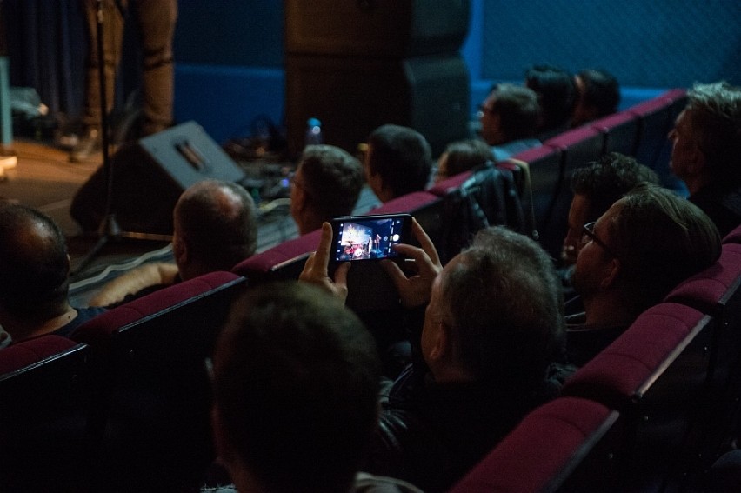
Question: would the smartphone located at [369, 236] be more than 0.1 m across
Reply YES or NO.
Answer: NO

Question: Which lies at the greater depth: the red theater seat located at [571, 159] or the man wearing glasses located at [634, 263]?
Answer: The red theater seat lies farther out.

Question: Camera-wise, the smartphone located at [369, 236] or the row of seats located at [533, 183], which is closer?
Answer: That would be the smartphone.

